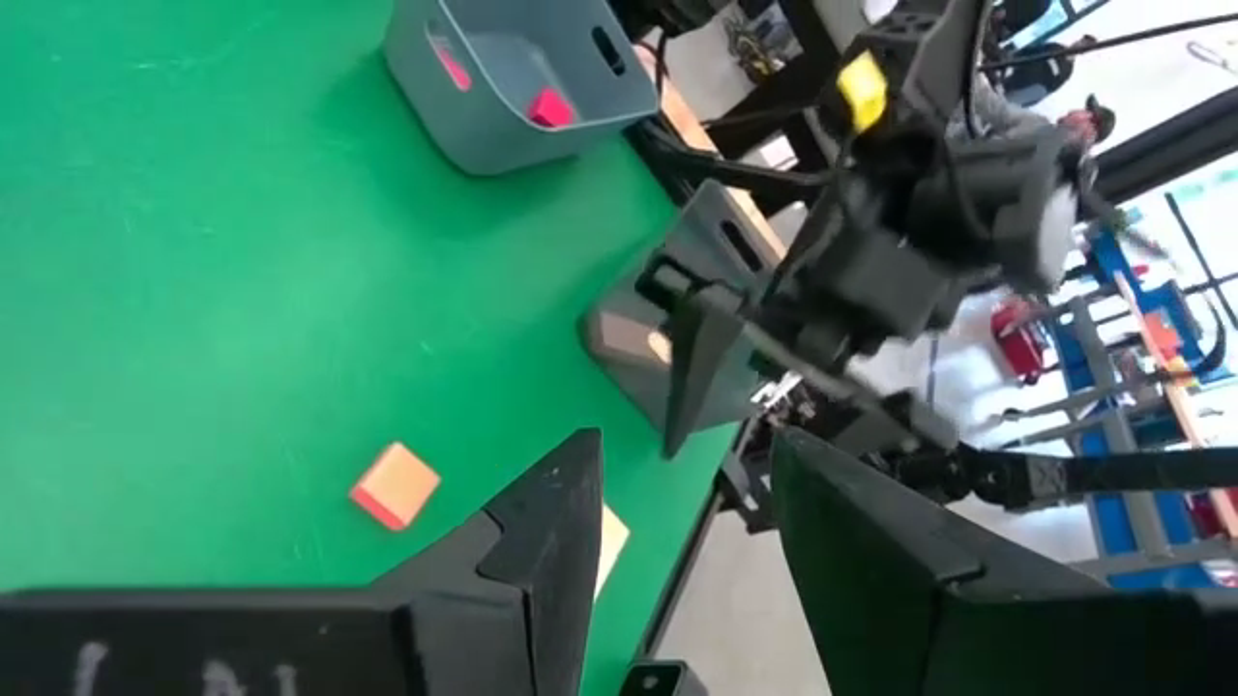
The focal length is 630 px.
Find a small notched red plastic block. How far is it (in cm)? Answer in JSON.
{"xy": [397, 484], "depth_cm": 30.7}
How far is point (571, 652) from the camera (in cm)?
8.1
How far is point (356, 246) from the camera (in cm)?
36.5
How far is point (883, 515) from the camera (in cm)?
7.2
